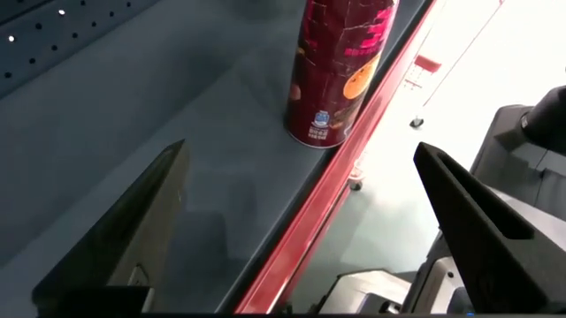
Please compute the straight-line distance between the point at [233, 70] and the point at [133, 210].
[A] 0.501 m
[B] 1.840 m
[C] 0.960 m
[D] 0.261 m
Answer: D
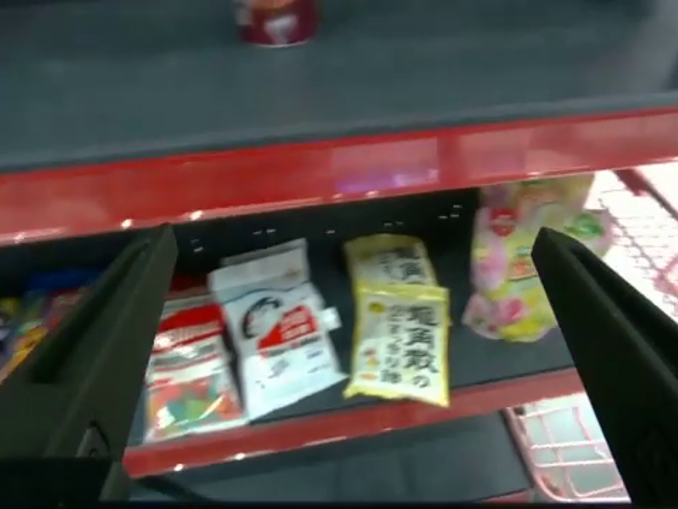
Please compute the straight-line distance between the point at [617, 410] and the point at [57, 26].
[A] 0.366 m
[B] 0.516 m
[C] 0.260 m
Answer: B
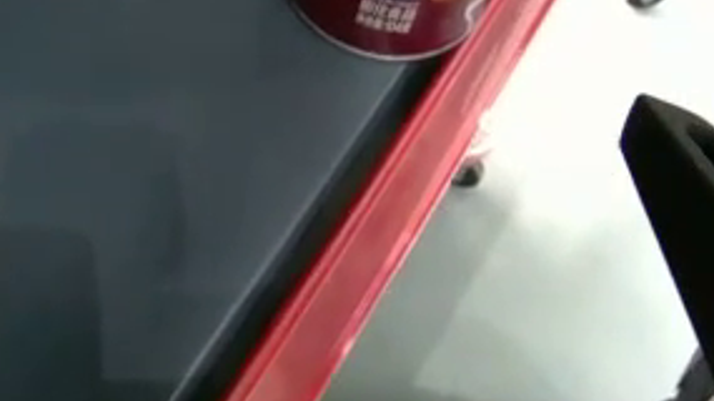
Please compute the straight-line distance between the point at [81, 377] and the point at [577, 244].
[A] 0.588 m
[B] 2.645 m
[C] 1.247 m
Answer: C
